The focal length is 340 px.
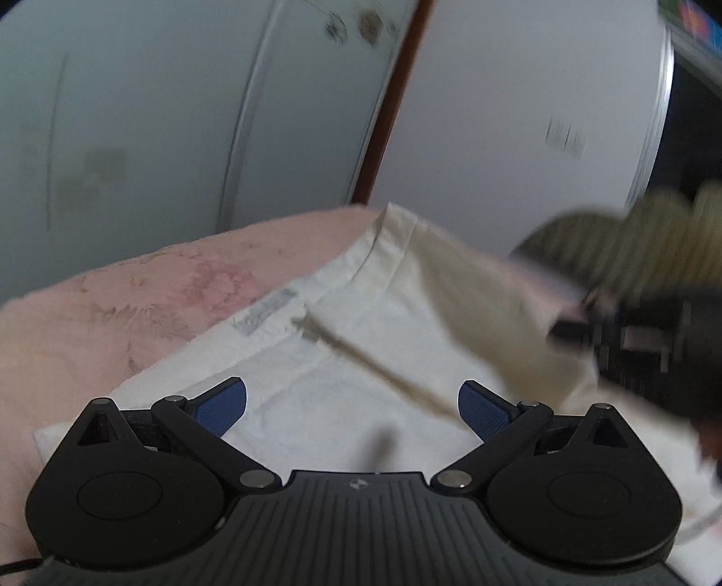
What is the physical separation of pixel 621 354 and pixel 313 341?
7.89 inches

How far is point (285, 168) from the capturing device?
0.996 m

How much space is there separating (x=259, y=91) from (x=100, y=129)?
437 millimetres

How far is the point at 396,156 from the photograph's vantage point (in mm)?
1452

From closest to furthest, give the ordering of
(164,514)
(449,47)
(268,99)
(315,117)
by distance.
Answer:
(164,514) → (268,99) → (315,117) → (449,47)

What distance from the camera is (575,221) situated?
1.156m

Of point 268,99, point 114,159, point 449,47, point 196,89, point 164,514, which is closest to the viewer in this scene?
point 164,514

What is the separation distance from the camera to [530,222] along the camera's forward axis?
4.175 ft

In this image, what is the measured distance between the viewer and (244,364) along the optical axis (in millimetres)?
196

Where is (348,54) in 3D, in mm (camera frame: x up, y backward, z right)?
(862, -934, -25)

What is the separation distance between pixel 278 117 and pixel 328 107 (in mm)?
267

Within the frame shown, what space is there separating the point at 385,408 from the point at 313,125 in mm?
1047

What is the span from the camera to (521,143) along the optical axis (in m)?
1.187

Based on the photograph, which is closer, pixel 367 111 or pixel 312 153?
pixel 312 153

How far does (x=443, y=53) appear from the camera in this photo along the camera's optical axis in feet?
3.878

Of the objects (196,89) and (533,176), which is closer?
(196,89)

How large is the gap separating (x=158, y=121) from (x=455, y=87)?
1250 mm

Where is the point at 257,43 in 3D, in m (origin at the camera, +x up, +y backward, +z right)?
(0.620, -0.599, -0.231)

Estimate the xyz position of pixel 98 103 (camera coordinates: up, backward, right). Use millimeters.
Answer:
(340, -368, -435)

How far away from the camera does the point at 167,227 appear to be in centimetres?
67.1

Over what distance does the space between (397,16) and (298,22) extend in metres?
0.661

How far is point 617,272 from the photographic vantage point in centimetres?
111.9

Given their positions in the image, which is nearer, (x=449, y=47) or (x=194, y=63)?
(x=194, y=63)
